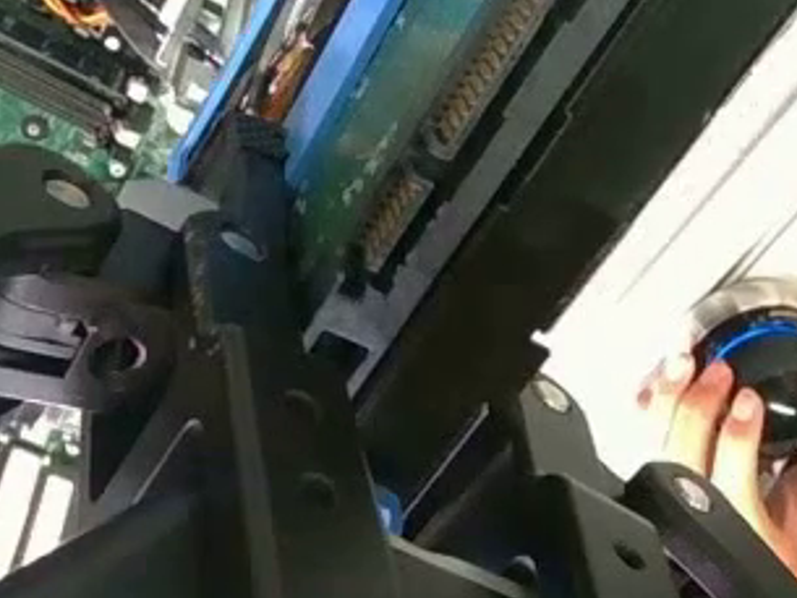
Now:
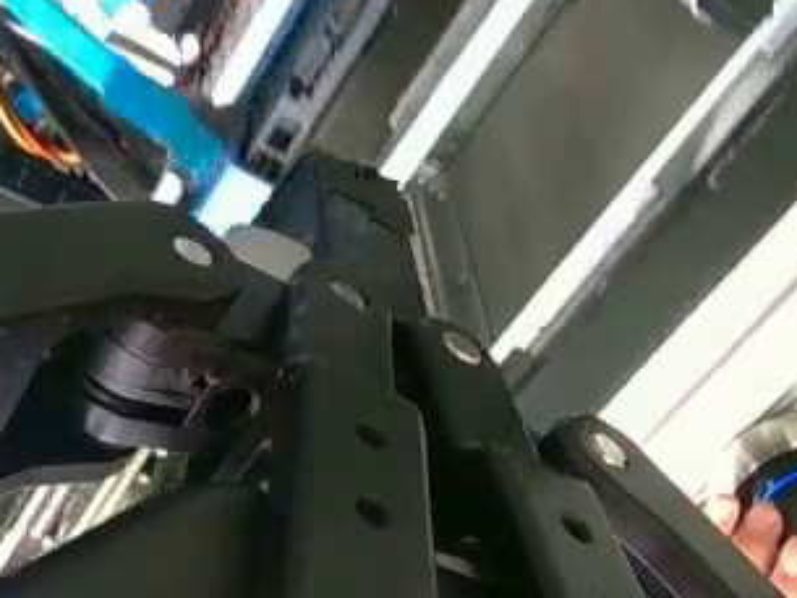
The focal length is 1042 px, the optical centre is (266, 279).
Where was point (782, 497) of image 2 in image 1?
[732, 356]
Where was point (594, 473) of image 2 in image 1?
on the gripper
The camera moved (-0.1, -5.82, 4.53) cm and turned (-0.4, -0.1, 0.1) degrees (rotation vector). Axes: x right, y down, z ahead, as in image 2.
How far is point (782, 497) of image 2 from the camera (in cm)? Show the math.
Match in image 1: (732, 356)
Lens distortion: small
With the camera's turn undone = (732, 356) rotated by (0.4, 0.1, -0.1) degrees = (734, 348)
Disparity in y = 348 - 497 = -149 px
Pixels from centre = 348 - 279 = 69 px
Depth = (focal length * move down - pixels from centre * move ahead) / disparity = (1042 * (-5.82) - 69 * 4.53) / (-149) = (-6064.44 - 312.57) / (-149) = -6377.01 / (-149) = 42.8 cm
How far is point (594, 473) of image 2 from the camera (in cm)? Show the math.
Match in image 1: it moves with the camera, so can't triangulate
Depth by eye: about 11.4 cm
